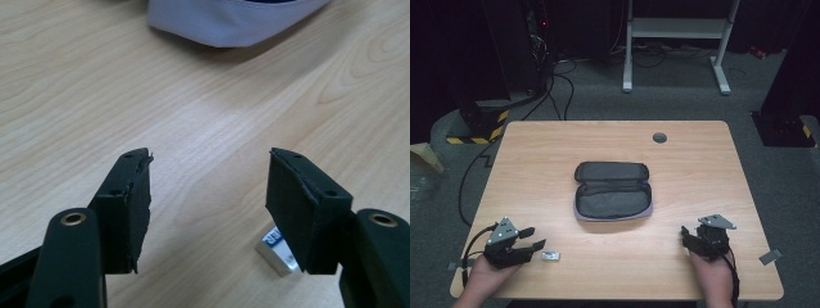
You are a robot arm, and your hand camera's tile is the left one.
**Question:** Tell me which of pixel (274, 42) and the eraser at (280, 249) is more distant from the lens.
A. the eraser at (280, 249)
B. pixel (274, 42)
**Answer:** B

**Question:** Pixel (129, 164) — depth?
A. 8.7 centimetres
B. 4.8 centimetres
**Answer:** A

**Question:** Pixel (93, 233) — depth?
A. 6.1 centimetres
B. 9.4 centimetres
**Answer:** A

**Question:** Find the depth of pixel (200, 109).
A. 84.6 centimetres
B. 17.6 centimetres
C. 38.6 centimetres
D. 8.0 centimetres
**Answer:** B

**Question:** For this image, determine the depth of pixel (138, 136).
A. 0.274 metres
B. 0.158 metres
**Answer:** B

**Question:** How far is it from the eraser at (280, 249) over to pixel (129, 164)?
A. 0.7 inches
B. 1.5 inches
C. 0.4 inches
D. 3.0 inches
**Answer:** D

